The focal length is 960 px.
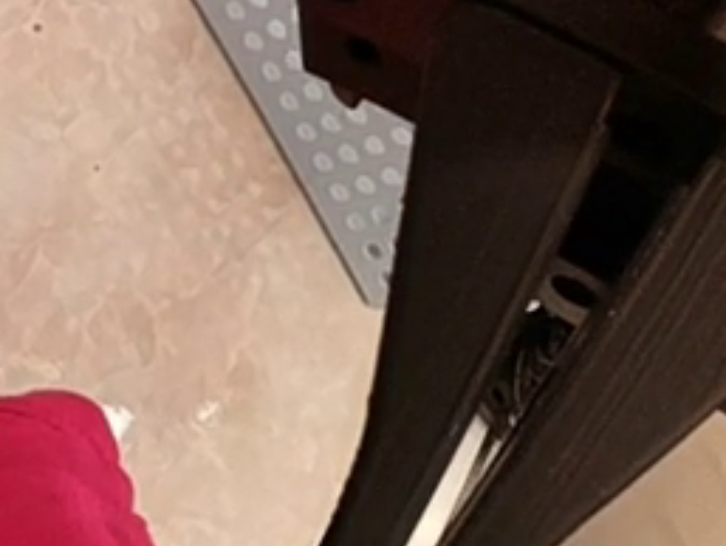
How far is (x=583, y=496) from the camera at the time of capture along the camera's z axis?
9.5cm

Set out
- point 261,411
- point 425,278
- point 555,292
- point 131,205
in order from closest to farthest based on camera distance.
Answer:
1. point 425,278
2. point 555,292
3. point 131,205
4. point 261,411

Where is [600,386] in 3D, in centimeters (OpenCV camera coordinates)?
(2.3, 1.1, 9.5)

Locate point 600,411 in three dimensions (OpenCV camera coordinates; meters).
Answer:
(0.023, 0.013, 0.095)

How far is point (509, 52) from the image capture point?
98mm

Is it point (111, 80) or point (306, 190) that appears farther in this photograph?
point (306, 190)

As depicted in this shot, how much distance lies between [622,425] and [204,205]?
12.68 inches

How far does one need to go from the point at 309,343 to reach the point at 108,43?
15.3 cm

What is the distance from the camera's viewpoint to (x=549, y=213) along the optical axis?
9.6 centimetres

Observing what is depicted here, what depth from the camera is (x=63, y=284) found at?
1.143 feet

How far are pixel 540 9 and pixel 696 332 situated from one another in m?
0.036

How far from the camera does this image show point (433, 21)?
0.360 feet

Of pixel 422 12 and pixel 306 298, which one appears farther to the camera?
pixel 306 298

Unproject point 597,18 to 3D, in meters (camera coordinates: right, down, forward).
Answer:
(0.025, -0.026, 0.099)

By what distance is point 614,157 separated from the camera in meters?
0.112

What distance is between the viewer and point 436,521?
1.516 feet

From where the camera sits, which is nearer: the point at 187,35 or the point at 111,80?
the point at 111,80

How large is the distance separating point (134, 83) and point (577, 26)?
31.3 cm

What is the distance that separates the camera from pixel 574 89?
0.318 feet

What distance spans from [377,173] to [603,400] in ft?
1.042

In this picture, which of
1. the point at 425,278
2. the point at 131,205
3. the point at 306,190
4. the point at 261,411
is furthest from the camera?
the point at 306,190

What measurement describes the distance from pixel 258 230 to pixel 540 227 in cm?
32.9

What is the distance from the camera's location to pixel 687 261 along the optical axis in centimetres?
9.4
